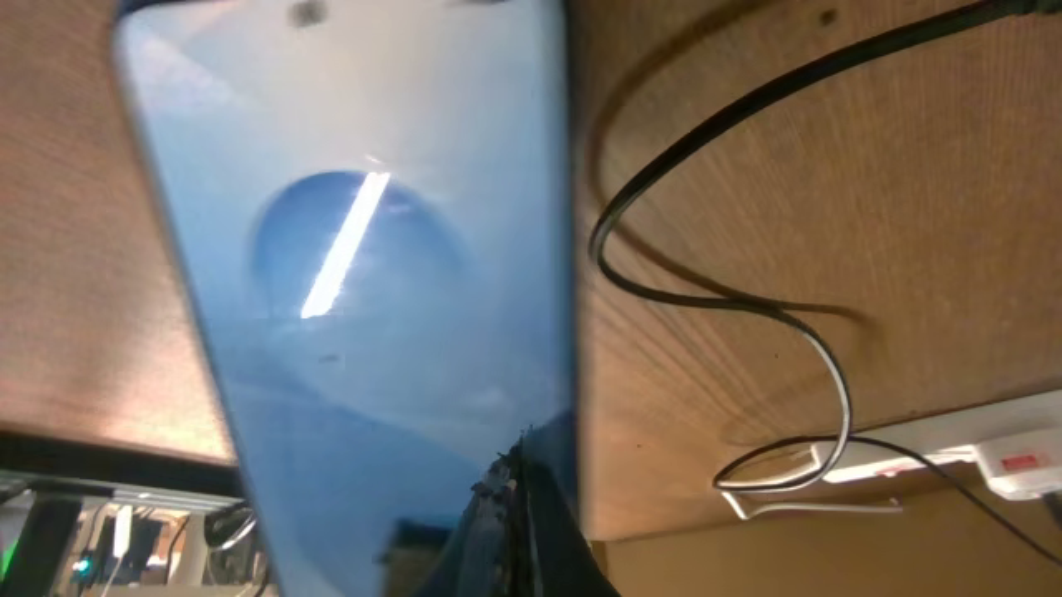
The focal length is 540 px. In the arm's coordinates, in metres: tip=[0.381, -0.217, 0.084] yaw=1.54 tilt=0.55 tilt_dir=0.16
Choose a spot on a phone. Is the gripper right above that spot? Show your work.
Phone: pixel (352, 126)
Spot straight below the gripper: (491, 147)
Offset right in the picture ≈ -0.034 m
Offset up in the picture ≈ 0.008 m
Picture right, in the arm's axes = (cos(yaw), sin(yaw)) = (cos(1.54), sin(1.54)) = (0.031, 1.000)
Picture up, in the arm's axes = (-sin(yaw), cos(yaw)) = (-1.000, 0.031)
Move = offset right × picture right + offset up × picture up = -0.034 × (0.031, 1.000) + 0.008 × (-1.000, 0.031) = (-0.009, -0.034) m
Goal = tip + move = (0.381, -0.217) + (-0.009, -0.034) = (0.372, -0.251) m
Distance to move = √((-0.009)² + (-0.034)²) = 0.035 m
Lined up (within 0.02 m)? 0.035 ≥ 0.02, so no
